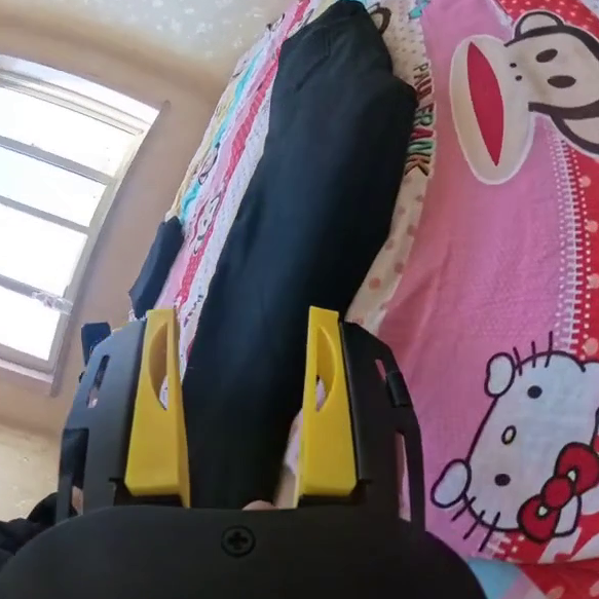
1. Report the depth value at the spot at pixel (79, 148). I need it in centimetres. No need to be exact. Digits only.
167
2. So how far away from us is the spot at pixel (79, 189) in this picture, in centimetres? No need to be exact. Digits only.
169
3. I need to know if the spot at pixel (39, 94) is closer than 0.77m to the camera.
No
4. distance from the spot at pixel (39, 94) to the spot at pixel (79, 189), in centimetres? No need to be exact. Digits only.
106
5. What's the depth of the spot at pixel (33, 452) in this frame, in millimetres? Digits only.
1095
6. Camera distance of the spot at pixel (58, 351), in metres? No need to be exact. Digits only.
1.45
